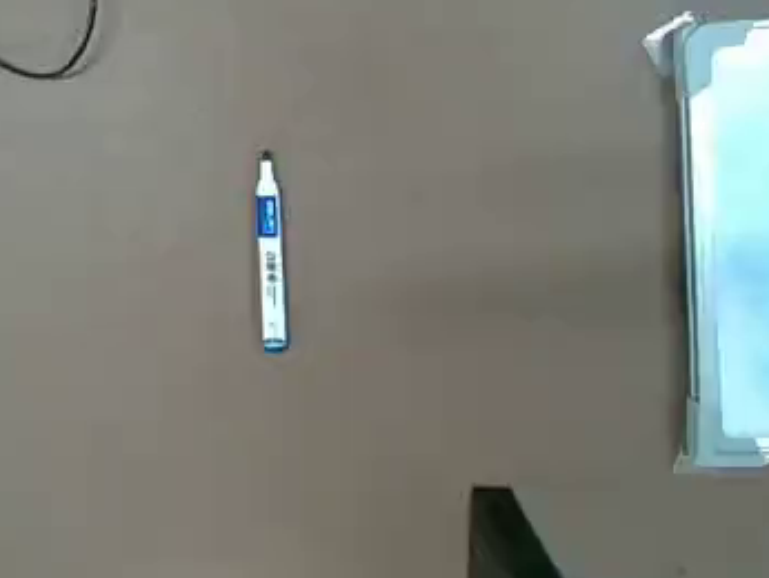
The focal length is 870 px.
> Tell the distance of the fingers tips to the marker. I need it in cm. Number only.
43.1
